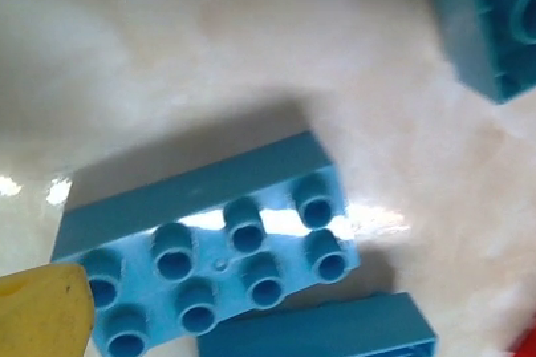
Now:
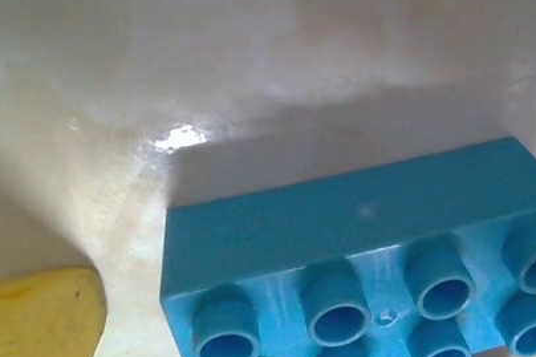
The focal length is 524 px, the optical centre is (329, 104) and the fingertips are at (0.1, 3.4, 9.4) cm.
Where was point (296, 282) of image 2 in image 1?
[145, 243]
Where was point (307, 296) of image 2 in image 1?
[154, 252]
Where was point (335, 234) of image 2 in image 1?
[171, 208]
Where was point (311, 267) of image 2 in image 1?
[153, 231]
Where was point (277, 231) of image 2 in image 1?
[134, 213]
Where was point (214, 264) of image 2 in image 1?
[88, 237]
